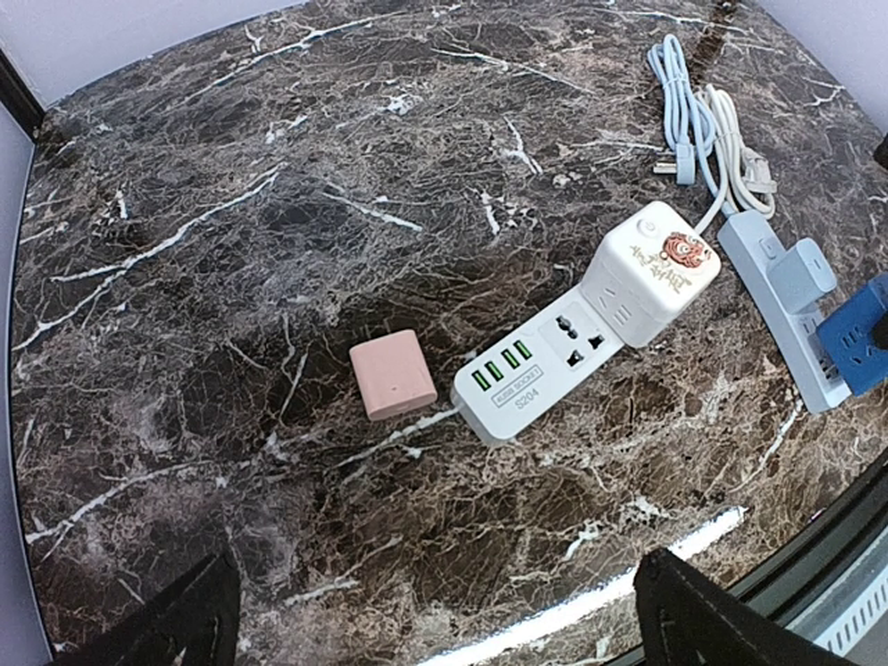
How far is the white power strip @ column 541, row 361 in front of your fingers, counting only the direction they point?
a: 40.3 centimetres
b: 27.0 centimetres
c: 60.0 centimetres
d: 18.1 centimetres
d
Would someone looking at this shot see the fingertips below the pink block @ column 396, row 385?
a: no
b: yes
b
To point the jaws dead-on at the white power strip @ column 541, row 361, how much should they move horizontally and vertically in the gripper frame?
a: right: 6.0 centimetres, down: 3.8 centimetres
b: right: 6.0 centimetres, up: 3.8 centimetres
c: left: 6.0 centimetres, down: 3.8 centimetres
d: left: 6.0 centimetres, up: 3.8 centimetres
a
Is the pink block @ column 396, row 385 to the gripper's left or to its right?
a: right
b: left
b
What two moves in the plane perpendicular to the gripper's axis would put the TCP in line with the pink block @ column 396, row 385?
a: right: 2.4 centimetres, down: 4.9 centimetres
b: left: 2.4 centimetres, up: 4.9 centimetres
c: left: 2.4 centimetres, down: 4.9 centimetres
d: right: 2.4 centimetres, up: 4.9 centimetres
c
